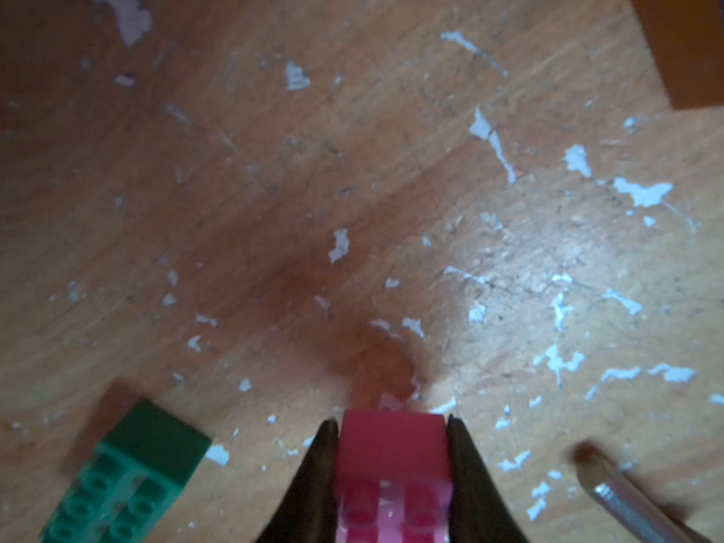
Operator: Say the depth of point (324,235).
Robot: Maybe 9.5 centimetres.
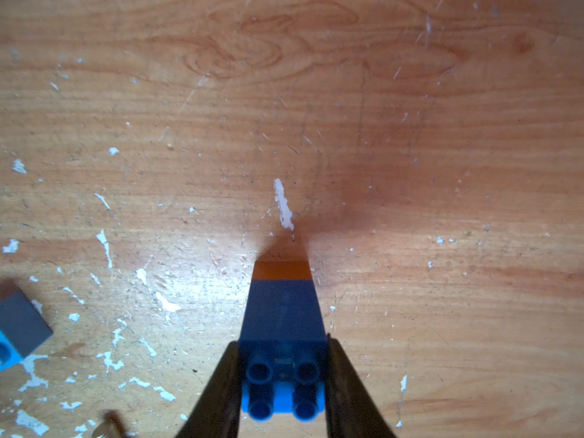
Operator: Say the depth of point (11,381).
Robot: Maybe 14.5 centimetres.
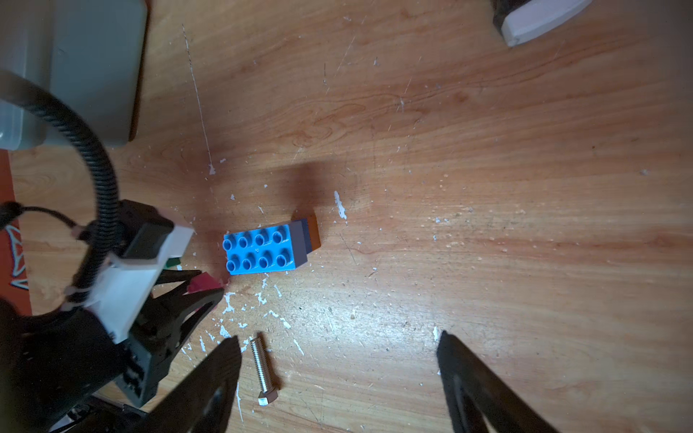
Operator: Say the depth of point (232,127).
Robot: Maybe 28.5 centimetres.
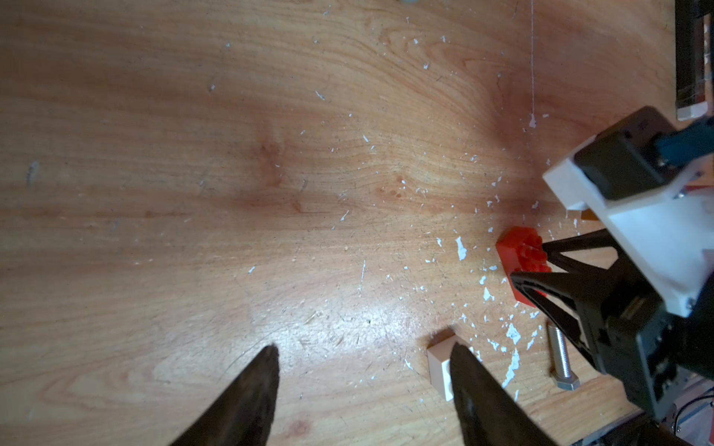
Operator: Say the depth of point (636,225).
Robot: Maybe 13.3 centimetres.
